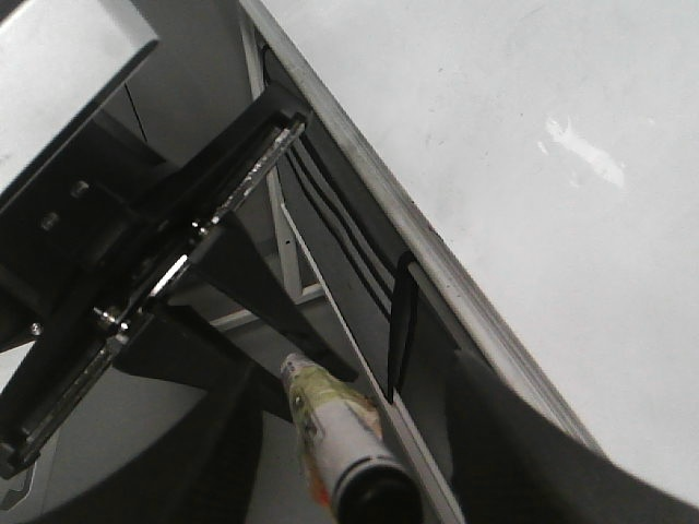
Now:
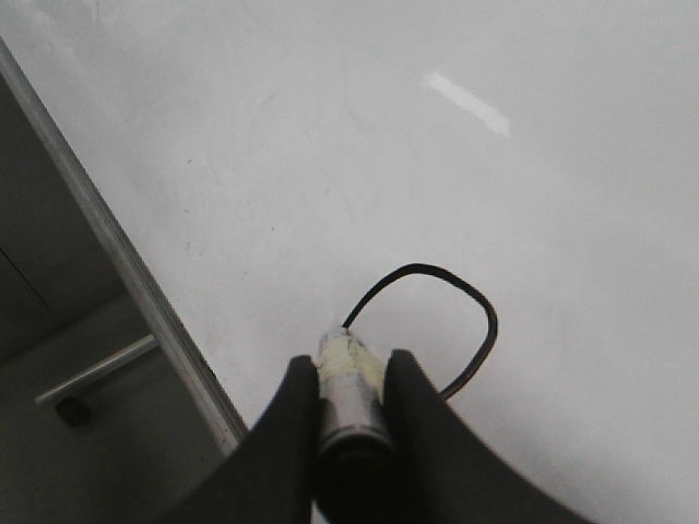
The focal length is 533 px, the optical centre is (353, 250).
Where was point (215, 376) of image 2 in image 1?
[442, 238]
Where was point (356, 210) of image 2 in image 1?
[613, 90]
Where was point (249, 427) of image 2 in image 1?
[474, 278]
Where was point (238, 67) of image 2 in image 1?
out of view
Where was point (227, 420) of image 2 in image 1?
[452, 272]
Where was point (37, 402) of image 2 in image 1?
hidden
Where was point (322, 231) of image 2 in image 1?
[574, 111]
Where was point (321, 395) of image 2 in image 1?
on the gripper
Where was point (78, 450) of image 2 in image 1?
[194, 391]
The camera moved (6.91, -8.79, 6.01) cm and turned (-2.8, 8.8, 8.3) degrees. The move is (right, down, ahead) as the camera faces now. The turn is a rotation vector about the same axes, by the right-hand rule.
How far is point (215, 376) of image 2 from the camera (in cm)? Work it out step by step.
In image 1: (442, 238)
Lens distortion: small
Without the rotation = (442, 238) rotated by (2.8, -8.8, -8.3) degrees = (355, 206)
Parallax in y = 206 - 376 = -170 px
Pixels from centre = 206 - 250 = -44 px
Depth = (focal length * move down - pixels from centre * move ahead) / parallax = (533 * (-8.79) - (-44) * 6.01) / (-170) = (-4685.07 - (-264.44)) / (-170) = -4420.63 / (-170) = 26.0 cm
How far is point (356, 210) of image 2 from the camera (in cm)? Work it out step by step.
In image 1: (613, 90)
Lens distortion: small
Without the rotation = (613, 90) rotated by (2.8, -8.8, -8.3) degrees = (496, 42)
Parallax in y = 42 - 210 = -168 px
Pixels from centre = 42 - 250 = -208 px
Depth = (focal length * move down - pixels from centre * move ahead) / parallax = (533 * (-8.79) - (-208) * 6.01) / (-168) = (-4685.07 - (-1250.08)) / (-168) = -3434.99 / (-168) = 20.4 cm
